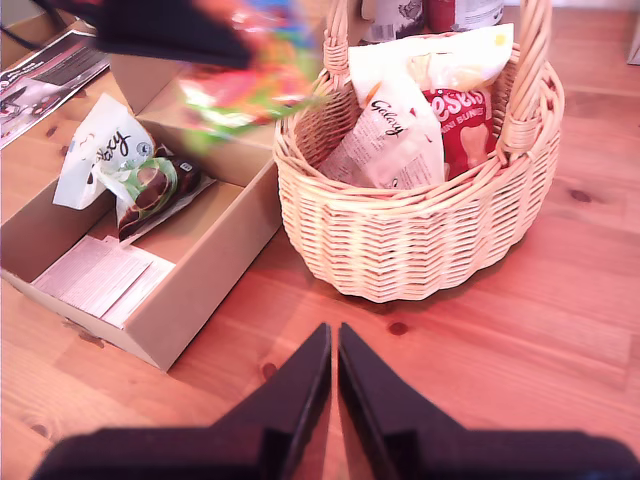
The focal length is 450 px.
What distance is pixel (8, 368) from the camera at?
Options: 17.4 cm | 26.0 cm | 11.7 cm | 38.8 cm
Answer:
38.8 cm
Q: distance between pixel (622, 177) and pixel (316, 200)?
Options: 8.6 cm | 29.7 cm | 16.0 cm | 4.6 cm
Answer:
29.7 cm
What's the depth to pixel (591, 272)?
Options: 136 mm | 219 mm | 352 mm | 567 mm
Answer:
352 mm
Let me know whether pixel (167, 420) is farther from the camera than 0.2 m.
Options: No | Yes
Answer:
Yes
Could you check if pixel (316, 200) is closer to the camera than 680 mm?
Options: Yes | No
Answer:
Yes
